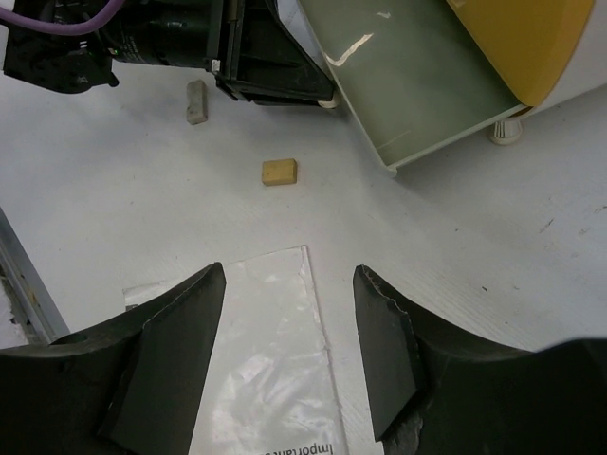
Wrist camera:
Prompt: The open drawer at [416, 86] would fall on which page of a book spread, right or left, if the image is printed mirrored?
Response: left

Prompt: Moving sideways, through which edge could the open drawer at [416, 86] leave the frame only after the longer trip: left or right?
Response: left

